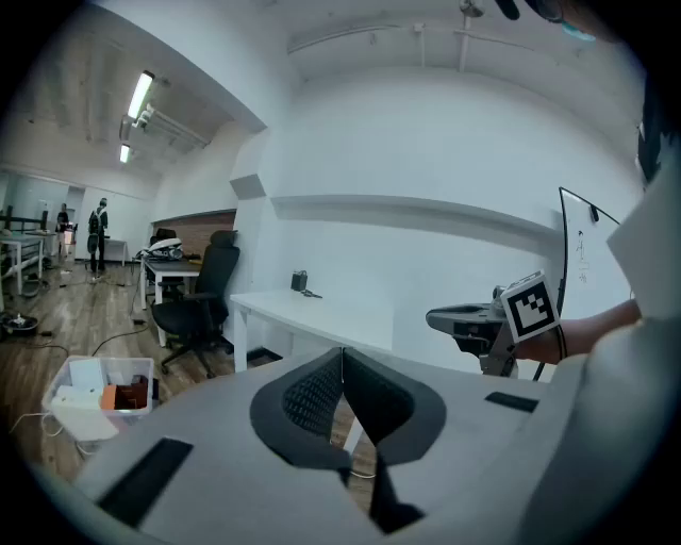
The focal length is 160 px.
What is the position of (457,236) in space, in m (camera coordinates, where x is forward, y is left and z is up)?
(1.015, -0.844, 0.260)

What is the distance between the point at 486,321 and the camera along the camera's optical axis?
16.8 centimetres

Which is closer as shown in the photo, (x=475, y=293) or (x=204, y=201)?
(x=475, y=293)

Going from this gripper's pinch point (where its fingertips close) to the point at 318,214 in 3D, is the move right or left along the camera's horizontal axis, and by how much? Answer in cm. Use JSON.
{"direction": "left", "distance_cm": 21.2}

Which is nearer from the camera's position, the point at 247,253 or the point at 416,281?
the point at 416,281

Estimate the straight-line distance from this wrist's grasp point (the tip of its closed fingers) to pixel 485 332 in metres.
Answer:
0.20

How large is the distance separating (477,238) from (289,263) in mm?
1571

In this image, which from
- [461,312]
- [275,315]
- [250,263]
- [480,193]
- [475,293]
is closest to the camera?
[461,312]

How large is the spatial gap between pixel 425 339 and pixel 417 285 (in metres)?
0.41

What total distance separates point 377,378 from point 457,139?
157.2 centimetres

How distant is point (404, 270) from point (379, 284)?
0.22 metres

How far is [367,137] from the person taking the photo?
107.7 centimetres

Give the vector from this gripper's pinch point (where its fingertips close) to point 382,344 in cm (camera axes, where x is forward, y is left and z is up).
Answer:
(49.3, -15.7, -23.6)

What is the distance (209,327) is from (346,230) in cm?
141.4

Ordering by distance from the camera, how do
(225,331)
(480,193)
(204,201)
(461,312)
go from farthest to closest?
1. (204,201)
2. (225,331)
3. (480,193)
4. (461,312)

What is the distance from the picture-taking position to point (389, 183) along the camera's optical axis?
1018 mm

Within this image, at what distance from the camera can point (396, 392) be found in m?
0.06

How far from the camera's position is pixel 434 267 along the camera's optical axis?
1067mm

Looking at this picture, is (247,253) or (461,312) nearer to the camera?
(461,312)

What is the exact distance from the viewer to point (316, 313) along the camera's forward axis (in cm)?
85.0

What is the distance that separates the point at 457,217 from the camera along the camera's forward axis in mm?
1014

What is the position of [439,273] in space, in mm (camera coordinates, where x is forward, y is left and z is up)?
(1053, -709, -5)

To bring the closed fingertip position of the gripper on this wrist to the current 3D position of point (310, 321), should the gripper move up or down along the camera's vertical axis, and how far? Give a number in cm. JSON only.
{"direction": "down", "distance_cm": 17.5}

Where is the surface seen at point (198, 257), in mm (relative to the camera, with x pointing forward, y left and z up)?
(2023, 2236, 239)

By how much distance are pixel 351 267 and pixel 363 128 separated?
120.8 cm

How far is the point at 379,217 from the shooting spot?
3.964ft

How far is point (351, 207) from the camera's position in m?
1.28
